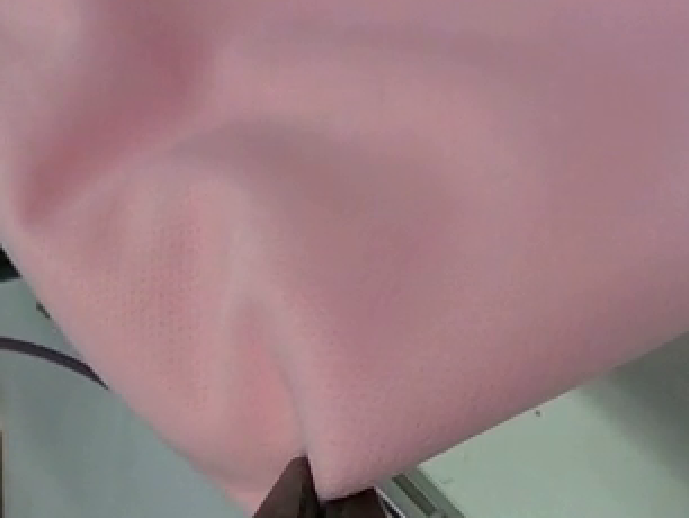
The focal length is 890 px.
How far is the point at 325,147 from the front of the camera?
16.7 cm

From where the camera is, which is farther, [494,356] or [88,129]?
[88,129]

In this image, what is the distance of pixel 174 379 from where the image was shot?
0.507 feet

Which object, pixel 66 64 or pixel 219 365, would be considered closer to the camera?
pixel 219 365

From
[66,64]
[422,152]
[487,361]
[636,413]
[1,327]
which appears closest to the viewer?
[487,361]

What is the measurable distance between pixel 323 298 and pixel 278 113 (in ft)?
0.18

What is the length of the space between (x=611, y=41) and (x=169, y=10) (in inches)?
3.71

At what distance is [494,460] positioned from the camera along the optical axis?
0.34 metres

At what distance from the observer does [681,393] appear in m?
0.28

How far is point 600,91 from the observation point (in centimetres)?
17.7

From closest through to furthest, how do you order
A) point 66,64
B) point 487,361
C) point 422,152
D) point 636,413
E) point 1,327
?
point 487,361 < point 422,152 < point 66,64 < point 636,413 < point 1,327

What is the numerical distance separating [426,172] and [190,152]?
0.04 meters

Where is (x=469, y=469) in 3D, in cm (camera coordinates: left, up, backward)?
(-5.1, -8.6, -35.3)

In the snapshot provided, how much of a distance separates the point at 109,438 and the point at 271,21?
1.526 ft

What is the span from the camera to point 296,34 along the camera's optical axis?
0.20 metres

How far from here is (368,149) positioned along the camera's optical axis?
6.56 inches

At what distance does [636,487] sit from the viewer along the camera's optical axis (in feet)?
0.97

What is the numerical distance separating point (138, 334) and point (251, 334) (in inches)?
1.04

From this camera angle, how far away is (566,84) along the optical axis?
7.04 inches

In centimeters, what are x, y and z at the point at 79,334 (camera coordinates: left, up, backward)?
(5.0, -1.5, -16.8)

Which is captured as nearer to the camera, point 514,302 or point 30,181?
point 514,302

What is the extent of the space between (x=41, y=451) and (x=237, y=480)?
0.62 meters

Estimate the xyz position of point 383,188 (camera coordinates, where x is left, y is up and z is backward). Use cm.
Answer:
(-0.7, 1.2, -15.8)
